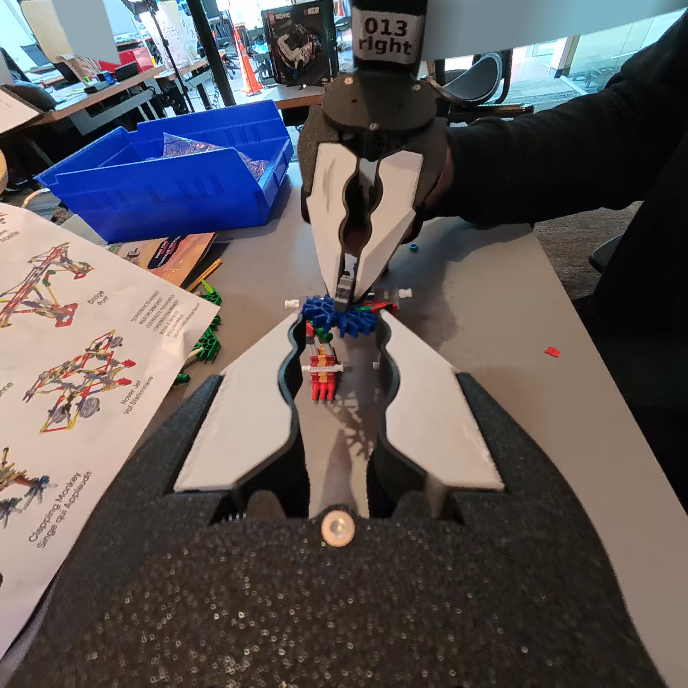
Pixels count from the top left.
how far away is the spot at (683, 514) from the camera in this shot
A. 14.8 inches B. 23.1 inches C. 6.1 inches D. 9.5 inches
C
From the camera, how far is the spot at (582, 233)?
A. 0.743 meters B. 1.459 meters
B
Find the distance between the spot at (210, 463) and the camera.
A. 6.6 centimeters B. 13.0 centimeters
A
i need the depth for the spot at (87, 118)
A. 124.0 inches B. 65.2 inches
B
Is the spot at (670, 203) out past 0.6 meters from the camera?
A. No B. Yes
A
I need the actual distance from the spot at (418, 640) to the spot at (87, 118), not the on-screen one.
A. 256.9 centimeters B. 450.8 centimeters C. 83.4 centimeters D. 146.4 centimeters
A
